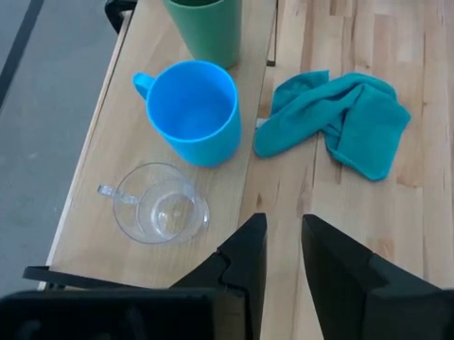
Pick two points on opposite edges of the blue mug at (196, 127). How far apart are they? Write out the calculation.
Physical span: about 11.2 cm
Edge pixels: (179, 63), (207, 166)
Span in pixels = sqrt((207 - 179)^2 + (166 - 63)^2) = 107 px
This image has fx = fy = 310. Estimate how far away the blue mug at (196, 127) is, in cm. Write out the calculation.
Distance = focal length * physical span / span in pixels = 310 * 11.2 / 107 = 32.4 cm
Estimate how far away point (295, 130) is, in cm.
51.6
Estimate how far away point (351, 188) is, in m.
0.523
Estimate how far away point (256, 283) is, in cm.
6.6
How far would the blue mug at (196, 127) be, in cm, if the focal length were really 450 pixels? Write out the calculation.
Distance = focal length * physical span / span in pixels = 450 * 11.2 / 107 = 47.1 cm
